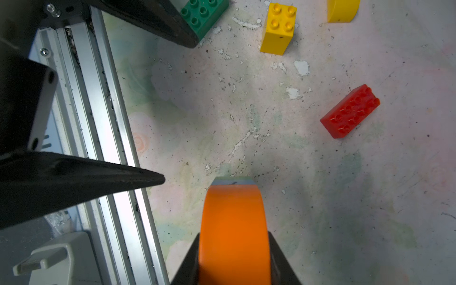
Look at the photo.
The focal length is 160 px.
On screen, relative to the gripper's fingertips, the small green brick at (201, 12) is higher.
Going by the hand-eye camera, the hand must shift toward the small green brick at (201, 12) up.
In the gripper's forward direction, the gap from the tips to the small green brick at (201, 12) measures 185 mm.
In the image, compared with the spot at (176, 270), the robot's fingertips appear higher.
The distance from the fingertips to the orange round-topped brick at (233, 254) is 24 mm.
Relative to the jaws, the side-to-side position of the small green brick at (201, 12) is 37 mm to the left.
